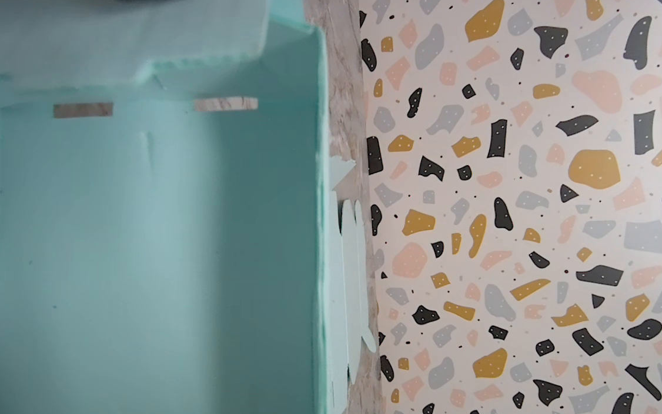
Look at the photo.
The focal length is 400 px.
From where the picture was taken, point (477,341) is about 65 cm away.
Between point (29,403) and point (542,131), the lens is nearest to point (29,403).
Point (457,109) and point (62,208) differ in depth, and the closer of them is point (62,208).
In camera coordinates, point (121,354) has a depth of 13 cm.
Measured from the camera, point (181,230) is 13 cm away.
The actual distance between point (181,230) and point (62,208) is close to 4 cm.
